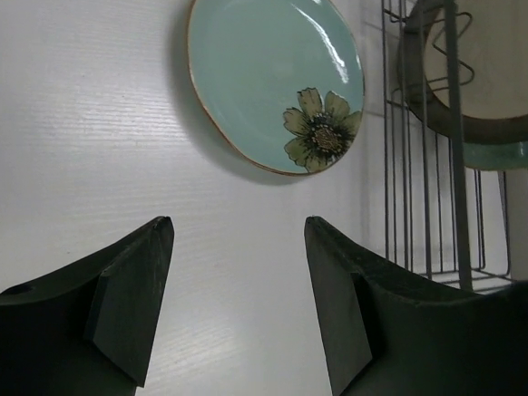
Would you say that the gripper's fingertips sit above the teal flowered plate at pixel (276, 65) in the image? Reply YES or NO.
NO.
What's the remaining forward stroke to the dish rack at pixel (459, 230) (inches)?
3
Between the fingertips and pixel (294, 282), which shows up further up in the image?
The fingertips.
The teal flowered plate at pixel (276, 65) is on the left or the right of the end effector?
right
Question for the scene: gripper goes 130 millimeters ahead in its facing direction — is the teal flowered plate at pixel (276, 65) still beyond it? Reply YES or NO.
YES.
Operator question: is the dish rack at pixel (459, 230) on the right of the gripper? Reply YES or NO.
YES.
